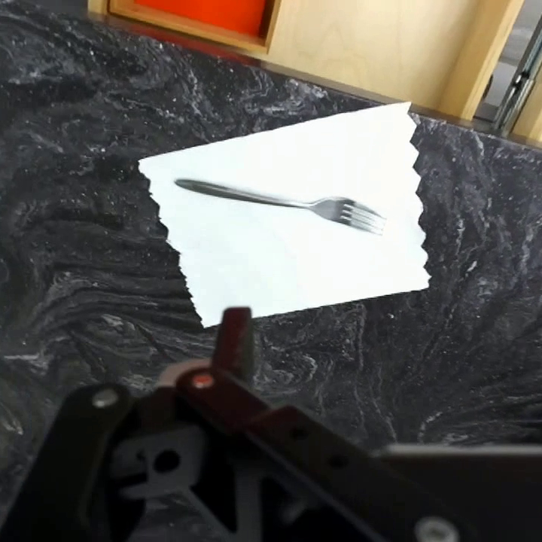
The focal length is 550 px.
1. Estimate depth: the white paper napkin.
around 21.9 in
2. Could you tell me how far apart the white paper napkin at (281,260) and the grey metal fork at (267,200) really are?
around 2.7 in
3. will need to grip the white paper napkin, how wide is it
around 9.6 in
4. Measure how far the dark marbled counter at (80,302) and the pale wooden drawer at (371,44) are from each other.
around 16.3 in
